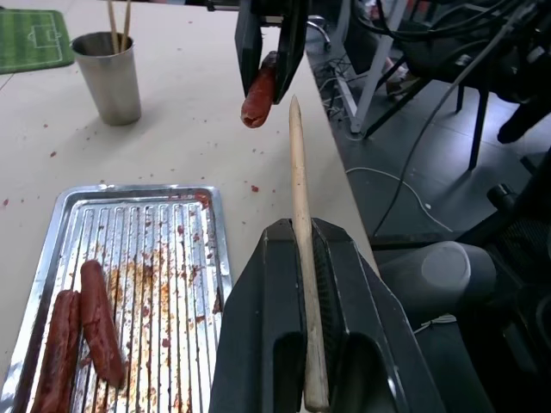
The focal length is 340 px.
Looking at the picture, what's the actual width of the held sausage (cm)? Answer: Around 1.4cm.
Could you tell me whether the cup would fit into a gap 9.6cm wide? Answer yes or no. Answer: Yes.
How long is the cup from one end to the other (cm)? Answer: Around 10.1cm.
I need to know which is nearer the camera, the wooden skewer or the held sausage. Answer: The wooden skewer.
